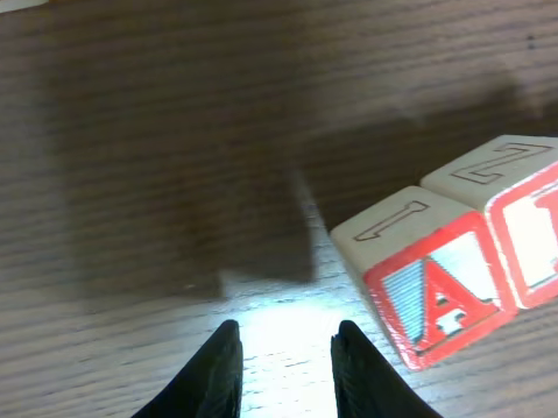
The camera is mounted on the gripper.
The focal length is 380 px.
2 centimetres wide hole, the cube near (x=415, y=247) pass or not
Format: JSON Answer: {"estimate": false}
